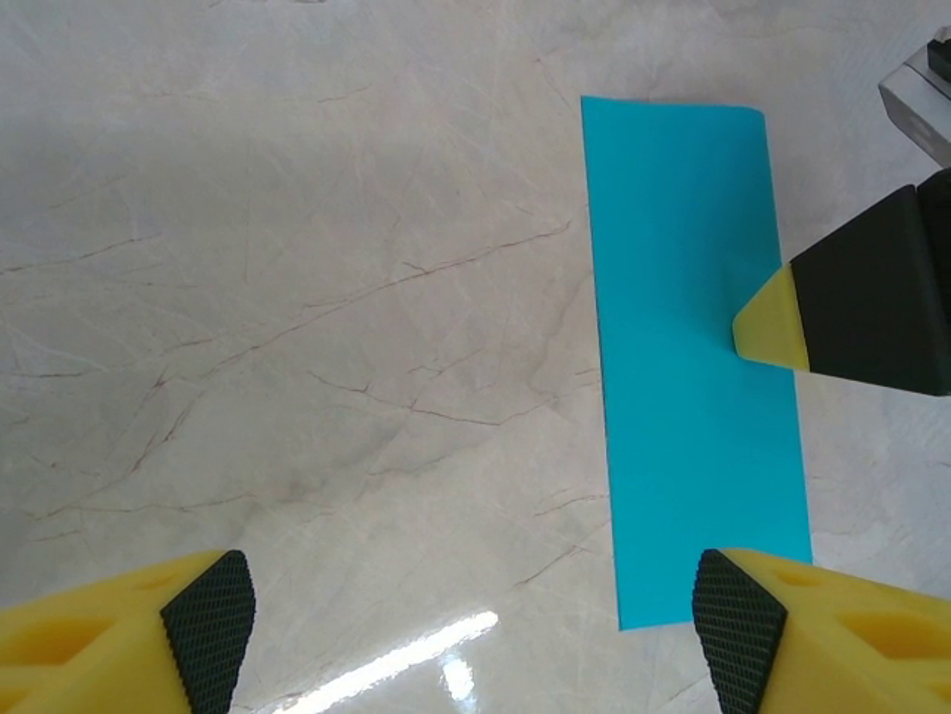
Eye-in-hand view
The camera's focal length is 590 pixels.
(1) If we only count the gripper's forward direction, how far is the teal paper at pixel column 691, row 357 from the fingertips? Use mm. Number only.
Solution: 134
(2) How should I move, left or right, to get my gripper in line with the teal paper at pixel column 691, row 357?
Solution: right
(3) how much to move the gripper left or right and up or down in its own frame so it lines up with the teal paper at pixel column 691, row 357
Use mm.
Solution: 86 to the right, then 26 down
